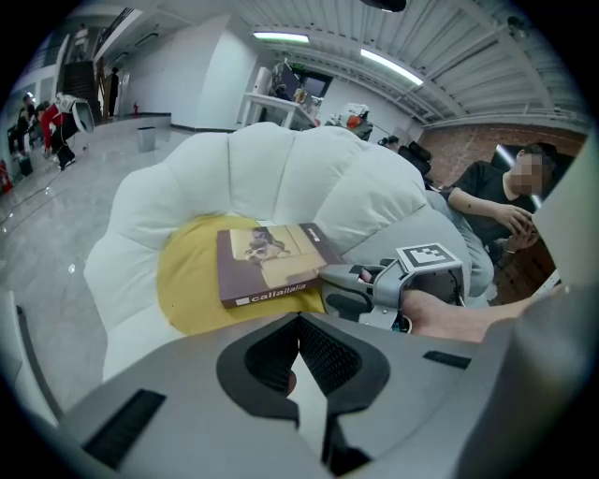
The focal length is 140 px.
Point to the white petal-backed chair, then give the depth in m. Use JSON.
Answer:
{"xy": [282, 179], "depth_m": 0.406}

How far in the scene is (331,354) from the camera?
2.62 inches

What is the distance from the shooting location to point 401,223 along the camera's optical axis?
0.885ft

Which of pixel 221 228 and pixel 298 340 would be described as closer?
pixel 298 340

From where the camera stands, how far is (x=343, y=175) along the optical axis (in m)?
0.343

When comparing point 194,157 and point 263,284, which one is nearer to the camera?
point 263,284

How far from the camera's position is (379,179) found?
287 millimetres

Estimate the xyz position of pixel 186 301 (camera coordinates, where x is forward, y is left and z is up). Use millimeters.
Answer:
(185, 185, -100)

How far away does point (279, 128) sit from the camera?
0.403m

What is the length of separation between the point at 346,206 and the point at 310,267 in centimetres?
17.1

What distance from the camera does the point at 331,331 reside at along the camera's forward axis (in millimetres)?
72

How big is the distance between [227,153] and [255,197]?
16.9 centimetres

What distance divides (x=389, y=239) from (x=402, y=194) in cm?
10.8

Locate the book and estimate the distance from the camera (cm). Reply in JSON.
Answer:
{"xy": [272, 263], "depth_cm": 24.7}

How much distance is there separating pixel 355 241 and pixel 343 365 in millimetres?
290

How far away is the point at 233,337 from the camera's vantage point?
64mm

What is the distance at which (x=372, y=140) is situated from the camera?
3.232 meters

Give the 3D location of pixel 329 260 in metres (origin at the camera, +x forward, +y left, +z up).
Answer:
(0.281, -0.061, -0.040)

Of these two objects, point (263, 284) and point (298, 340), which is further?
point (263, 284)
